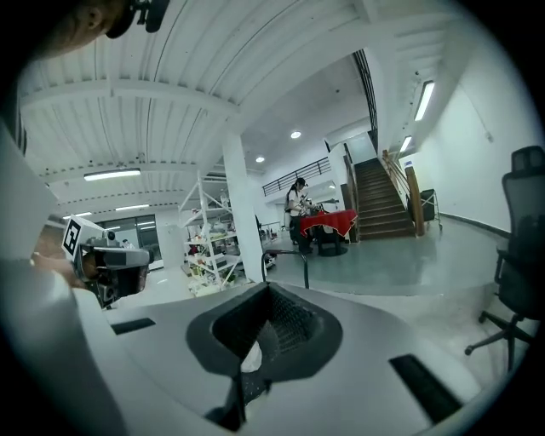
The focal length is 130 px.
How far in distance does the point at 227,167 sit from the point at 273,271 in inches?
72.89

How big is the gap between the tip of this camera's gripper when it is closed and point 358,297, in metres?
1.347

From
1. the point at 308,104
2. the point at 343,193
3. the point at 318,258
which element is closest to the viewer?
the point at 318,258

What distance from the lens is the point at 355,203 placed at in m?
3.311

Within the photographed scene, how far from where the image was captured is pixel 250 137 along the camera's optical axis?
5526mm

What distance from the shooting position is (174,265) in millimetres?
4807

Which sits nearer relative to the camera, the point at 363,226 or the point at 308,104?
the point at 363,226

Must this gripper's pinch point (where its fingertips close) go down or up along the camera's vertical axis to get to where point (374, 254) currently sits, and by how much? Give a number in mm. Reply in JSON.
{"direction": "down", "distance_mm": 478}

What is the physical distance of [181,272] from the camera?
12.240ft

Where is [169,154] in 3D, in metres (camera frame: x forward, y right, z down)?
(2.106, -2.091, -1.366)

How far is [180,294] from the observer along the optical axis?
7.255ft

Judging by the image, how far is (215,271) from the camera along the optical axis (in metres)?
1.589

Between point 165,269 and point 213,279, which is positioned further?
point 165,269

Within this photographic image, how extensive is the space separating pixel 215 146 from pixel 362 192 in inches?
167.11

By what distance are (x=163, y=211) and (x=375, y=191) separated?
821.5cm

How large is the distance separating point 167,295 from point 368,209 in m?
5.288

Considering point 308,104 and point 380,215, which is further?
point 308,104

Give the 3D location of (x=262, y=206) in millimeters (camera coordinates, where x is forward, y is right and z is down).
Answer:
(8740, -471, -926)

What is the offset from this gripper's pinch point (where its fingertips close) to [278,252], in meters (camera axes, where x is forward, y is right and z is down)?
(1.002, 0.081, 0.232)

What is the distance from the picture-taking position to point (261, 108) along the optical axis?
1436 mm

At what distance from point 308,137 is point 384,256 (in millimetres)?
6992

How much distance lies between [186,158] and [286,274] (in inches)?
125.02

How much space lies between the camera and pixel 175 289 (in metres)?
2.436

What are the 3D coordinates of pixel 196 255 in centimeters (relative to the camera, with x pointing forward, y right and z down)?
(283.7, -178.3, 85.3)

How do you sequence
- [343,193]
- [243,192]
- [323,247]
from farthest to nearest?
1. [323,247]
2. [343,193]
3. [243,192]

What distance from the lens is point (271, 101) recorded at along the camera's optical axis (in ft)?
4.391

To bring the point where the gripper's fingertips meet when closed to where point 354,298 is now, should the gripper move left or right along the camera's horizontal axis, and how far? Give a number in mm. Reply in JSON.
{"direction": "right", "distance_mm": 797}
